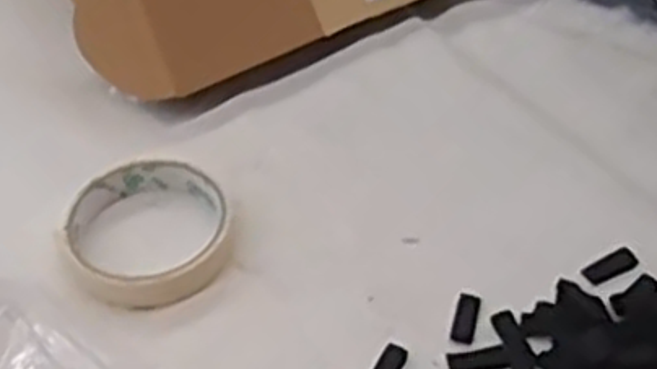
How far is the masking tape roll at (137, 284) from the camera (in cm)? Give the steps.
Edge pixels: (59, 234), (230, 234)
Real size ≈ 8.7 cm
Apparent size = 230 − 59 = 171 px
Focal length ≈ 1020 px
Depth = focal length × real size / apparent size = 1020 × 8.7 / 171 = 51.9 cm
